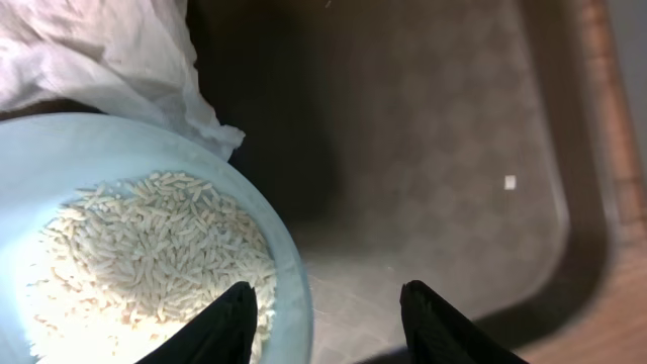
1. Where along the depth axis is the spot at pixel (451,263), counting from the camera? [cm] Digits only.
14.9
2. i need the depth for the spot at pixel (565,62)
[cm] Digits only.
14.6
3. Less than 20 centimeters between the lens and the spot at pixel (44,44)? Reply YES or NO.
YES
4. What is the distance between the camera and the spot at pixel (197,175)? [cm] Digits only.
12.5
5. What distance is the spot at pixel (468,248) from the camera at? [cm] Digits only.
15.0
6. Let me know the depth of the spot at pixel (234,101). [cm] Digits only.
13.3
